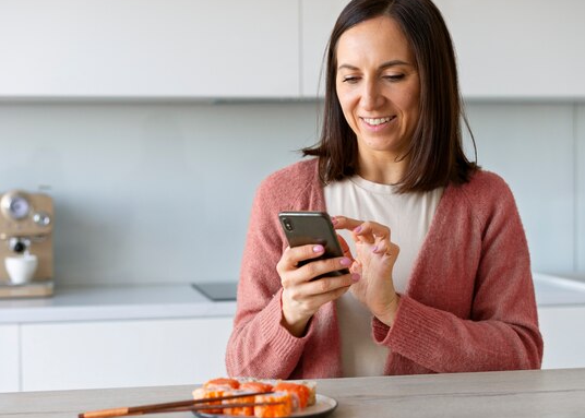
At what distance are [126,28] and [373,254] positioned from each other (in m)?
1.49

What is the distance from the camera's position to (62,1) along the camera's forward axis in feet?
8.83

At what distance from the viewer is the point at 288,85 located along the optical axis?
110 inches

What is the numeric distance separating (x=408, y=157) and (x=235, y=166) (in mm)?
1492

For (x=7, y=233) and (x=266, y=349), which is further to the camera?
(x=7, y=233)

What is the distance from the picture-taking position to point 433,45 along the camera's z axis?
162 centimetres

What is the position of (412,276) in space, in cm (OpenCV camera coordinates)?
(20, 11, 163)

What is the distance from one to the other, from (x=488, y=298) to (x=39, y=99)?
1.70 metres

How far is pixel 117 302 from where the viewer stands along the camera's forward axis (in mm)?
2639

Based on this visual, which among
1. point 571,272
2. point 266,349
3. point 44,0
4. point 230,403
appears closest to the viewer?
point 230,403

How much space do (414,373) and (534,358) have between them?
21 cm

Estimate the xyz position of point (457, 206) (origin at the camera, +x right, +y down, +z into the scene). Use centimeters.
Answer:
(28, 0, 169)

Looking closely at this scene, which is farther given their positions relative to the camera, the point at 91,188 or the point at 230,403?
the point at 91,188

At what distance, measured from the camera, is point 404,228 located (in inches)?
66.7

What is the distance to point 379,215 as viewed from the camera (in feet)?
5.56

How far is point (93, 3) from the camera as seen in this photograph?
2.70 meters

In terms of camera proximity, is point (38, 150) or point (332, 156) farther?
point (38, 150)

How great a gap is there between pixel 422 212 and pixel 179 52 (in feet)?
4.12

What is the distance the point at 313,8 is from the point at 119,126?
728 mm

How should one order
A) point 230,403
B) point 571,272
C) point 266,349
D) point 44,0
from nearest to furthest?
point 230,403, point 266,349, point 44,0, point 571,272

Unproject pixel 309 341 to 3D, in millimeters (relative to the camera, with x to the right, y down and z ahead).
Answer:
(28, 216, 1601)

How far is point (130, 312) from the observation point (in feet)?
8.46

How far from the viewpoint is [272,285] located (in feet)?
5.37
